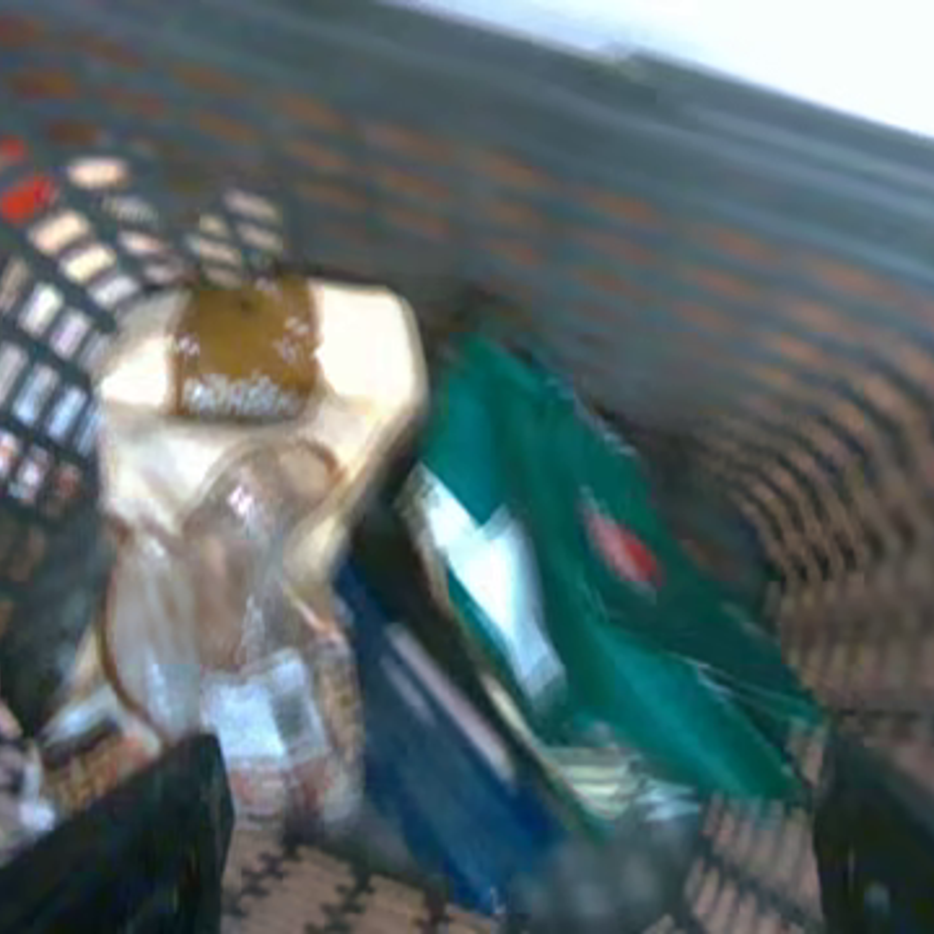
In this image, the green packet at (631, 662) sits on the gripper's right.
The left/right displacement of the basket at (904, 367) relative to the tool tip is 12cm to the right.
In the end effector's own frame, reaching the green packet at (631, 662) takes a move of 3cm to the right, 10cm down and 15cm forward.
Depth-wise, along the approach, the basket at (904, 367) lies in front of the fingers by 19cm.
